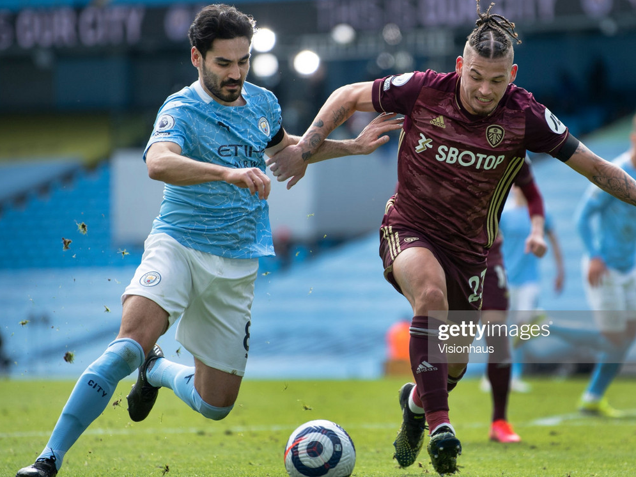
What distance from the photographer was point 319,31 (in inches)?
1747

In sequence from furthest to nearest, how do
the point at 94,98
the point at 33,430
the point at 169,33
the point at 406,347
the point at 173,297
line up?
the point at 94,98
the point at 169,33
the point at 406,347
the point at 33,430
the point at 173,297

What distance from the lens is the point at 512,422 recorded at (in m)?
16.6

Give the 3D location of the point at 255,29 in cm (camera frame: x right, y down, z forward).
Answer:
(-34, -115, 1026)

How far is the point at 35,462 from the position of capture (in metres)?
8.76

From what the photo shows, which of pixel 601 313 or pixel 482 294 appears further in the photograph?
pixel 601 313

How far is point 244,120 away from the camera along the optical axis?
10.0m

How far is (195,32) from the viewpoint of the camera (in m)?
9.64

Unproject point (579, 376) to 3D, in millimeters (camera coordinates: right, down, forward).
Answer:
(4386, 2322, 31124)

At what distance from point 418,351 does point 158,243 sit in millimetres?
1454

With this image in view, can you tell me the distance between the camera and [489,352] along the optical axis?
13.7m

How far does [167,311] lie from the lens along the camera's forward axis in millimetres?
9302

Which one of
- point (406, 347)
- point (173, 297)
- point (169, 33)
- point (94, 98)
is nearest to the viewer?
point (173, 297)

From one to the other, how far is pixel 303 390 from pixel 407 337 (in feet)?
25.7

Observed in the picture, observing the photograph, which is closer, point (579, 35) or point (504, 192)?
point (504, 192)

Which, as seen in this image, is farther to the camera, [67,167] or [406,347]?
[67,167]

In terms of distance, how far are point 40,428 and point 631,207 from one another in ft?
18.5

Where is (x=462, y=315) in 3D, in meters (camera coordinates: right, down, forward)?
(0.82, 0.44, 10.51)

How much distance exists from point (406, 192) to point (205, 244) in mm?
1307

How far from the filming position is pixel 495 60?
945 centimetres

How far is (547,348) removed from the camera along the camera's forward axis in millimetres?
31116

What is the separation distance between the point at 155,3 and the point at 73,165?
7.13m

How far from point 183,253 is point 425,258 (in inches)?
49.7
